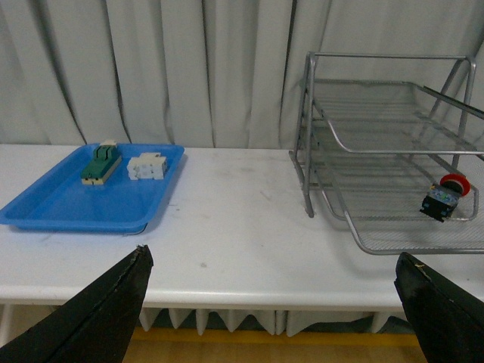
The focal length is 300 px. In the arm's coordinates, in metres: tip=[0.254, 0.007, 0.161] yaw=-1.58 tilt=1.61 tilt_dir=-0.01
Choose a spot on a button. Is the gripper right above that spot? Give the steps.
Button: at (446, 199)
Where the gripper would land: below the image
Gap right in the image ≈ 0.264 m
Gap up in the image ≈ 0.259 m
Image right, in the arm's axes = (cos(yaw), sin(yaw)) = (cos(-1.58), sin(-1.58)) = (-0.009, -1.000)
Image up, in the arm's axes = (-sin(yaw), cos(yaw)) = (1.000, -0.009)
Move = gap right × image right + gap up × image up = 0.264 × (-0.009, -1.000) + 0.259 × (1.000, -0.009) = (0.257, -0.266) m
Goal = tip + move = (0.254, 0.007) + (0.257, -0.266) = (0.511, -0.259) m
Length of the move = √(0.257² + (-0.266)²) = 0.370 m
Lined up (within 0.02 m)? 0.370 ≥ 0.02, so no
